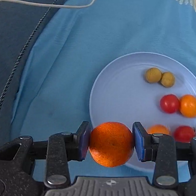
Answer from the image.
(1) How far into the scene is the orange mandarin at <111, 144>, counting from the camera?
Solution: 12.6 centimetres or so.
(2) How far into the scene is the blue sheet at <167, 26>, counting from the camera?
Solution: 36.2 centimetres or so.
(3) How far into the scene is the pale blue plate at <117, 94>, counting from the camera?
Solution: 29.5 centimetres or so.
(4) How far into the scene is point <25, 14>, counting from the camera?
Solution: 26.4 centimetres or so.
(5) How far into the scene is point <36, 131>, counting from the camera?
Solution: 27.4 centimetres or so.
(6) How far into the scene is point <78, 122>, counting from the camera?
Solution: 27.9 centimetres or so.
